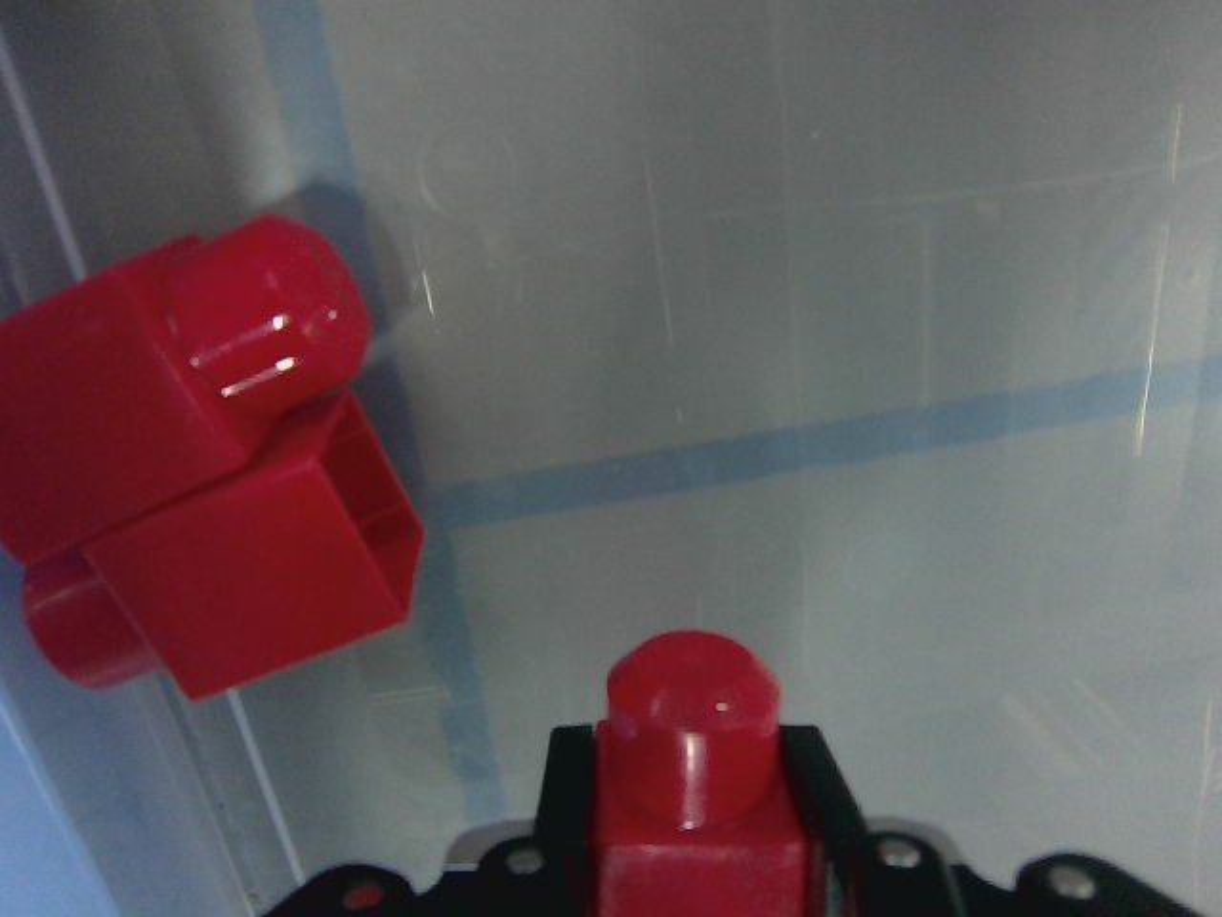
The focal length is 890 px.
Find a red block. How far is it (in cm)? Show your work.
Location: (697, 831)
Edge pixels: (596, 774), (781, 774)
Apparent size = 781 - 596 = 185 px
Real size ~ 2.8 cm
Distance = focal length * real size / apparent size = 890 * 2.8 / 185 = 13.5 cm
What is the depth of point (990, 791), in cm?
22.1
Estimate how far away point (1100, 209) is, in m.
0.167
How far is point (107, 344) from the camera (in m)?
0.116
